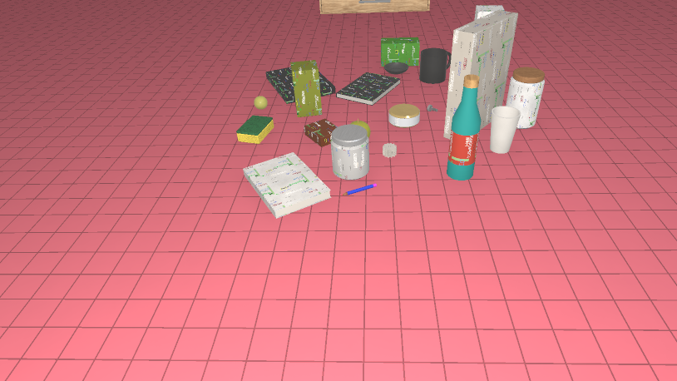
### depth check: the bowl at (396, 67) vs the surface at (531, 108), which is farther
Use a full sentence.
Ranking the bowl at (396, 67) and the surface at (531, 108) by depth, the farther comes out as the bowl at (396, 67).

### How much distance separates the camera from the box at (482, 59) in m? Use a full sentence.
The estimated depth of the box at (482, 59) from the camera is 1.040 metres.

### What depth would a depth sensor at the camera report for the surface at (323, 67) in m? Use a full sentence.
The surface at (323, 67) appears at a camera distance of 1.602 metres.

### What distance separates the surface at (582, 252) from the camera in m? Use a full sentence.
From the viewpoint of this photo, the surface at (582, 252) is 0.802 metres away.

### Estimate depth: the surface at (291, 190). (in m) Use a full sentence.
The surface at (291, 190) is at a depth of 0.972 metres.

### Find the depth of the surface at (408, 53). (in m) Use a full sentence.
In camera coordinates, the surface at (408, 53) has a depth of 1.550 metres.

